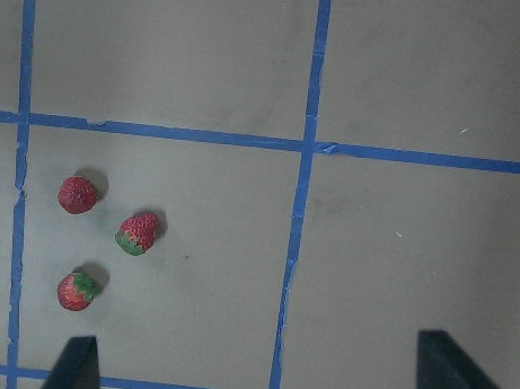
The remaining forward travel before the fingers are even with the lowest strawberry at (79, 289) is 27.2 centimeters.
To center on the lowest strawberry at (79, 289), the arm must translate left.
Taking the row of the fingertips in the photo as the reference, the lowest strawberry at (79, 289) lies above it.
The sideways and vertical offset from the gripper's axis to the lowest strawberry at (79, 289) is 12.9 centimeters to the left and 8.2 centimeters down.
